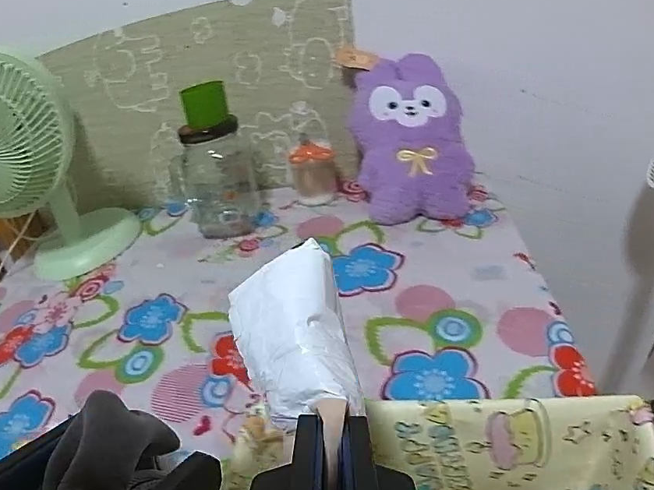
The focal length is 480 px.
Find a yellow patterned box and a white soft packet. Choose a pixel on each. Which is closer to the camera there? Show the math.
Yellow patterned box: pixel (529, 463), depth ≈ 22.1 cm
White soft packet: pixel (287, 326), depth ≈ 13.4 cm
Depths: 13.4 < 22.1
Closer: white soft packet
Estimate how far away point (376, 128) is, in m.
0.531
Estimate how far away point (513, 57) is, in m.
0.553
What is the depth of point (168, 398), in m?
0.376
